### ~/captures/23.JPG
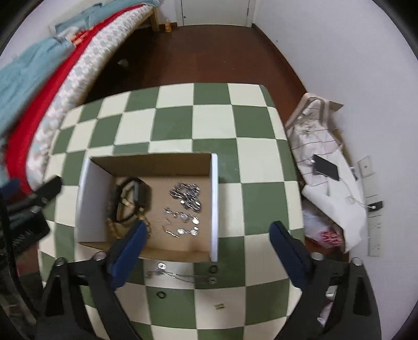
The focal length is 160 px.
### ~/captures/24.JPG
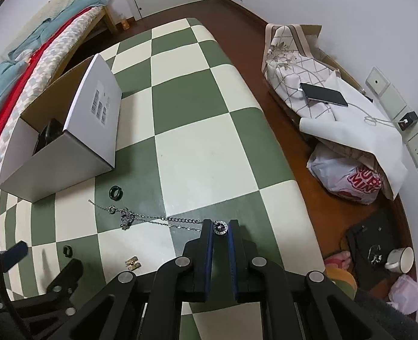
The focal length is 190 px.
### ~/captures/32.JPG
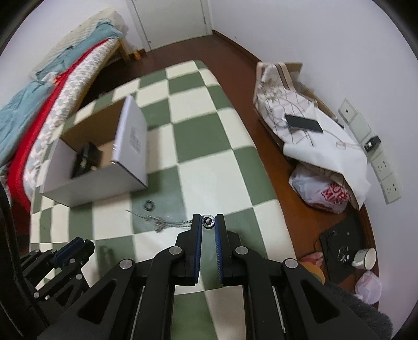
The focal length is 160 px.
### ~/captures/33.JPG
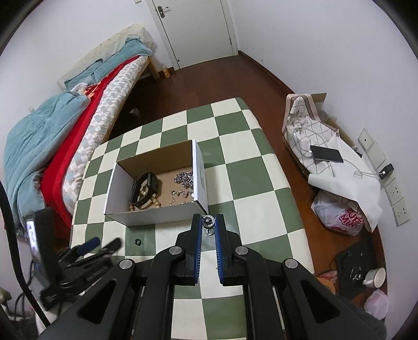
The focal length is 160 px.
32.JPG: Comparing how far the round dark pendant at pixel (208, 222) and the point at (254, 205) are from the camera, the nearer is the round dark pendant at pixel (208, 222).
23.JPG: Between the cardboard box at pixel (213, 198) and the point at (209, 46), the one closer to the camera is the cardboard box at pixel (213, 198).
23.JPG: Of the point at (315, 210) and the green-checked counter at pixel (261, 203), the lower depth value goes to the green-checked counter at pixel (261, 203).
